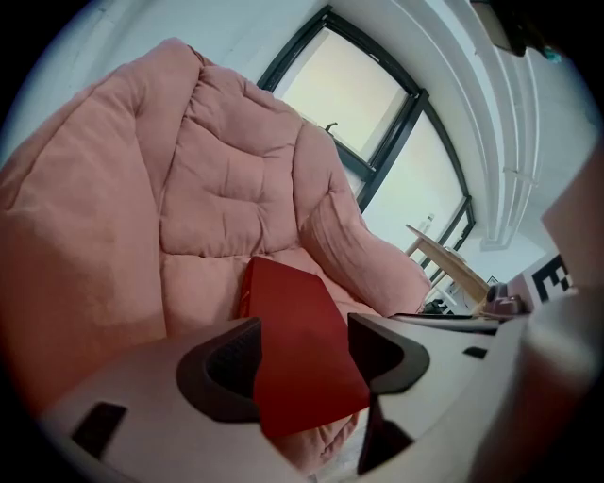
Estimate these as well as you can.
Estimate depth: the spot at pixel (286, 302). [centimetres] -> Roughly 15.5 centimetres from the viewpoint.
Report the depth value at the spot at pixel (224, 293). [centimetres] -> The spot at pixel (224, 293) sits about 19.2 centimetres away.
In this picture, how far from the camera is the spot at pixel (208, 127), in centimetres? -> Estimated at 22.7 centimetres.
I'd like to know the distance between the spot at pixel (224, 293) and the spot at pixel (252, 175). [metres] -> Somewhere around 0.294 metres.
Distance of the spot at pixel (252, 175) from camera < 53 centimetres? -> Yes.
